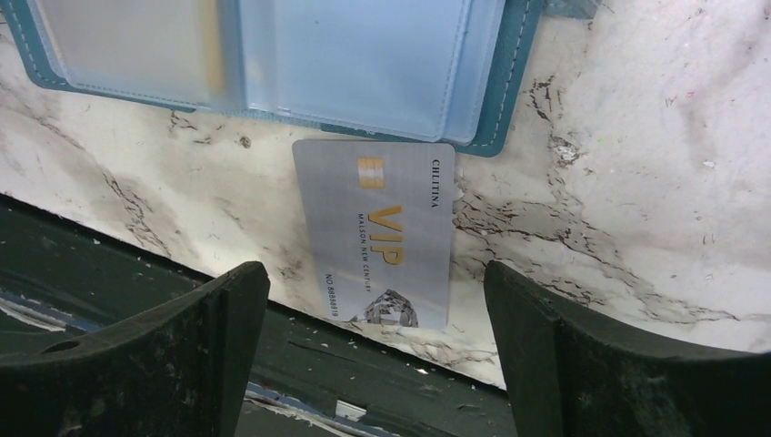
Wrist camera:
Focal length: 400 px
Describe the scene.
A grey card with gold lettering lies on a white marble-patterned surface, just below an open blue wallet-like holder with clear pockets. Two dark gripper fingers reach in from the bottom of the picture. A dark green edge runs along the lower left.
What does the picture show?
It shows a robot gripper's dark fingers near a grey card and a blue holder on a marble-patterned surface.
Can I get the width of the silver card near <382, 228>?
56 mm.
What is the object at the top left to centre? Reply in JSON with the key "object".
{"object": "blue wallet-like holder with clear pockets"}
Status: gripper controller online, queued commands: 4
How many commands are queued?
There are 4 commands queued.
